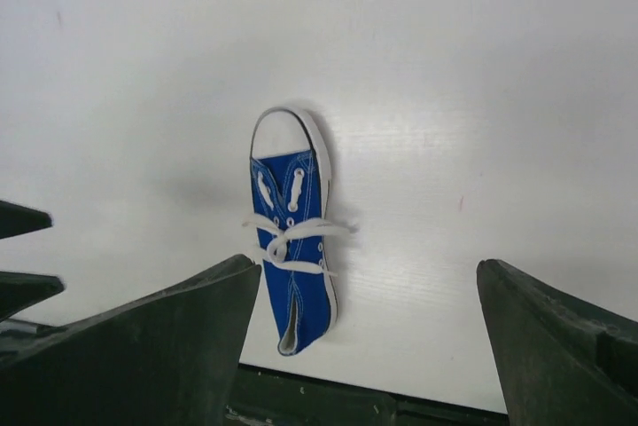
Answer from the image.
1. Relative to my fingertips, how far to the side is the sneaker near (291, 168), in cm? Just the number. Positive means left.
8.0
2. How much does the wrist need to advance for the fingertips to be even with the sneaker, in cm? Just the number.
19.9
